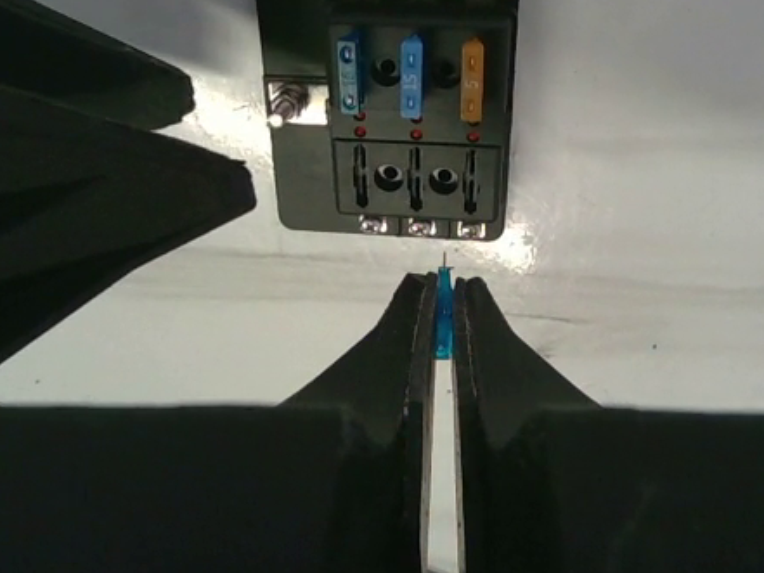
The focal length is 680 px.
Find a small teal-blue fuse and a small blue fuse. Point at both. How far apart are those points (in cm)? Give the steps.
Small teal-blue fuse: pixel (411, 47), depth ≈ 16.4 cm
Small blue fuse: pixel (350, 77), depth ≈ 17.1 cm
Difference across the image ≈ 1.7 cm
Depth difference = 17.1 − 16.4 = 0.7 cm
Distance = √(difference across the image² + depth difference²) = √(1.7² + 0.7²) = 1.8 cm
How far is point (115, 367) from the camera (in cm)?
25.7
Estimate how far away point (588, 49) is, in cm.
18.9
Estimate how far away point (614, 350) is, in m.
0.236
